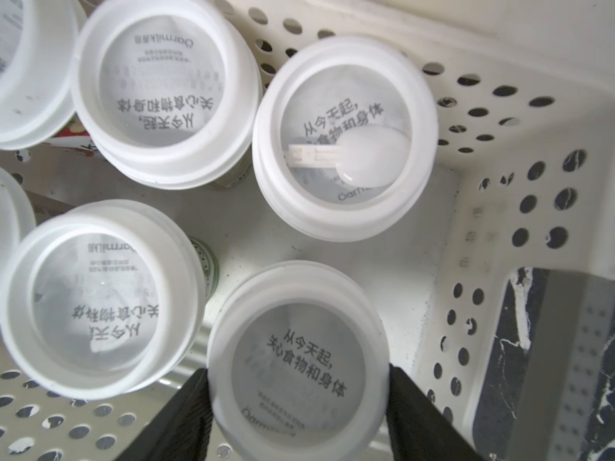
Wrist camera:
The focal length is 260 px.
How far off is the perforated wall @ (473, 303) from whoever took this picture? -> 13.5 cm
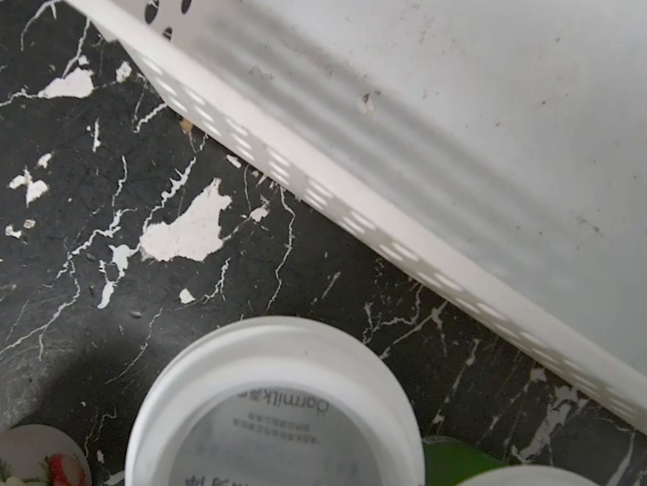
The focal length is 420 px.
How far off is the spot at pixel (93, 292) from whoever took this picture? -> 16.3 cm
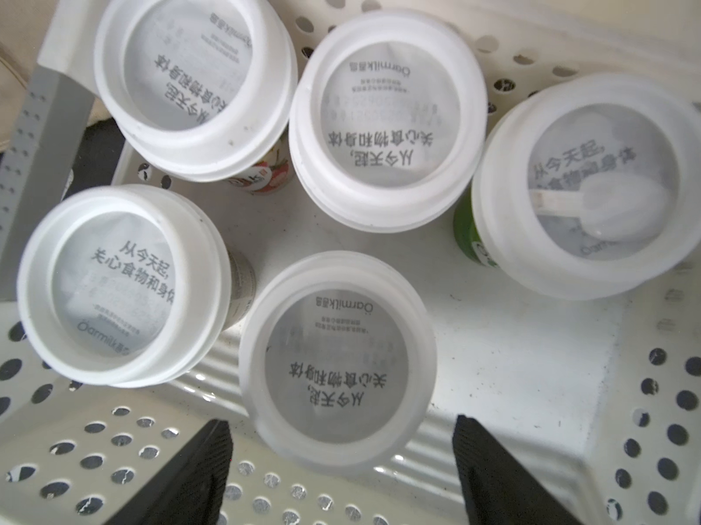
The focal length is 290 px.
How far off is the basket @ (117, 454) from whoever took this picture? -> 13.0 cm
